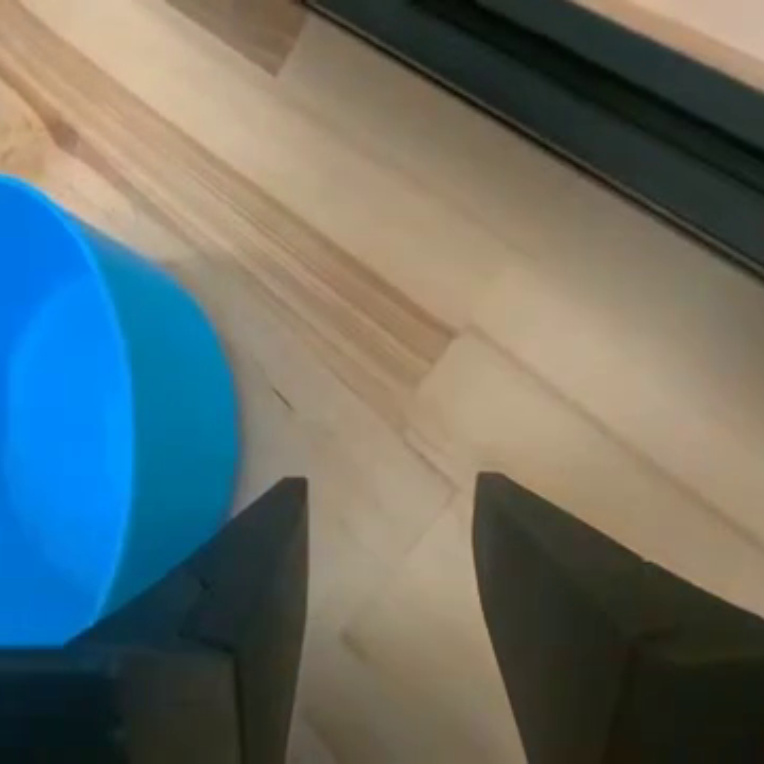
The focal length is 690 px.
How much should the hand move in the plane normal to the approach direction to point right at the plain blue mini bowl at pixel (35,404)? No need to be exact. Shift 10 centimeters left and 2 centimeters down.
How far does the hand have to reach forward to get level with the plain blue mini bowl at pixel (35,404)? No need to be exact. Still 10 centimeters.
